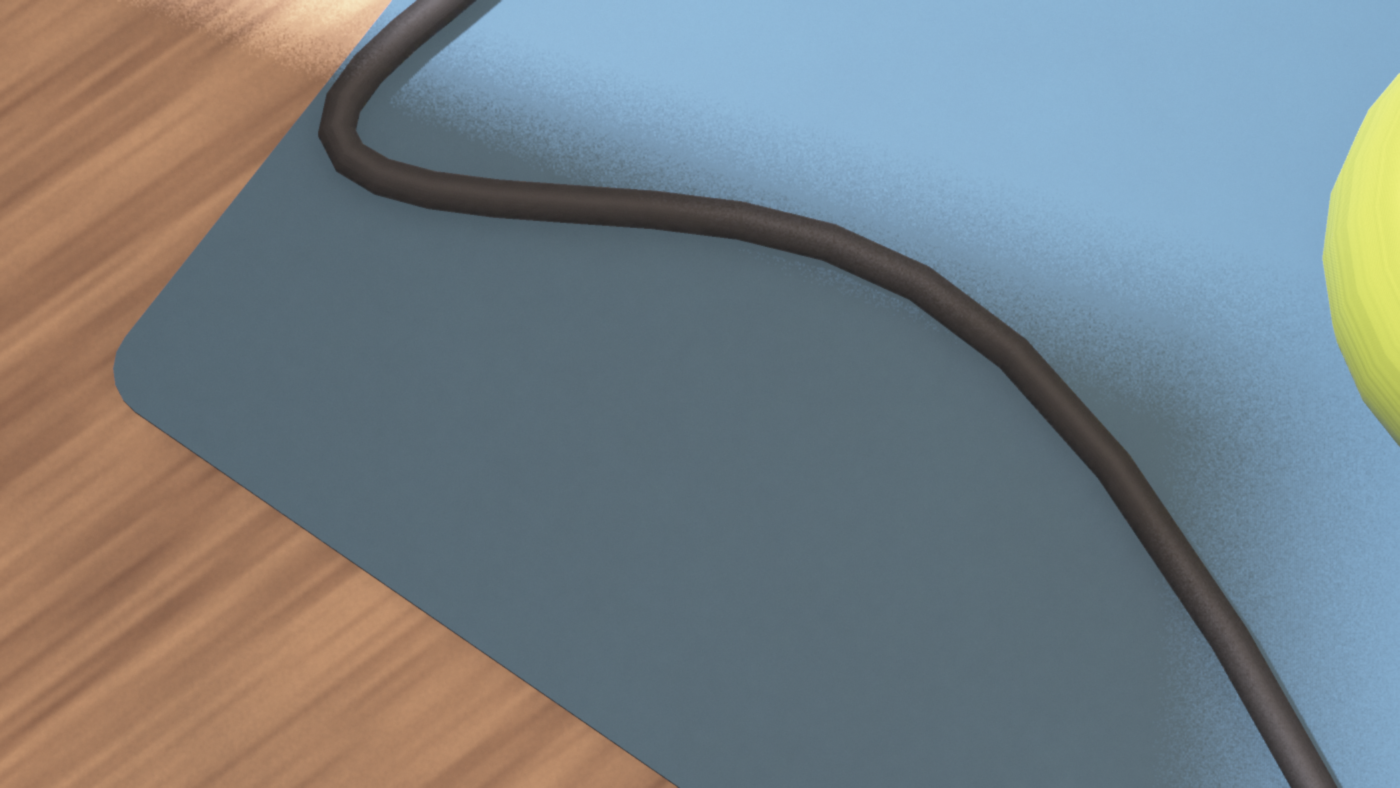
**Is pixel [441, 588] out past 40 inches from the camera? Return a boolean.**
false

**Say the depth of pixel [927, 199]. Round it.**
22 inches

**Can you tell how far pixel [830, 33] is from the camera? Round it.**
22 inches

**How far away does pixel [773, 487] sit from the point where this was shot? Round it.**
22 inches

